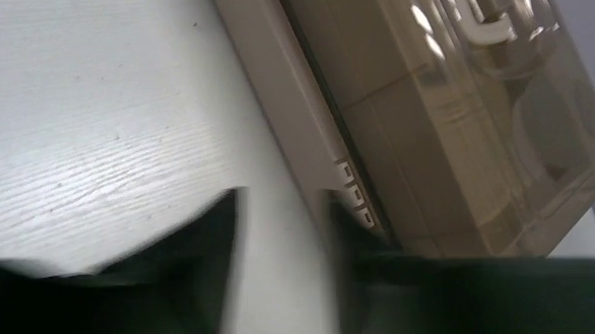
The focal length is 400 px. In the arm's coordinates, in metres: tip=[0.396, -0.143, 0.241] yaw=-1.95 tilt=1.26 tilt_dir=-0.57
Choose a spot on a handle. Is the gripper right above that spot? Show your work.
Handle: at (499, 31)
Where the gripper would land: (155, 244)
Error right in the picture ~ 0.172 m
Error up in the picture ~ 0.136 m
Picture right, in the arm's axes = (cos(yaw), sin(yaw)) = (cos(-1.95), sin(-1.95)) = (-0.370, -0.929)
Picture up, in the arm's axes = (-sin(yaw), cos(yaw)) = (0.929, -0.370)
Move = error right * picture right + error up * picture up = 0.172 * (-0.370, -0.929) + 0.136 * (0.929, -0.370) = (0.063, -0.210) m
Target = tip + move = (0.396, -0.143) + (0.063, -0.210) = (0.459, -0.353) m
Distance to move = sqrt(0.063**2 + (-0.210)**2) = 0.219 m
Lined up (within 0.02 m)? 0.219 >= 0.02, so no
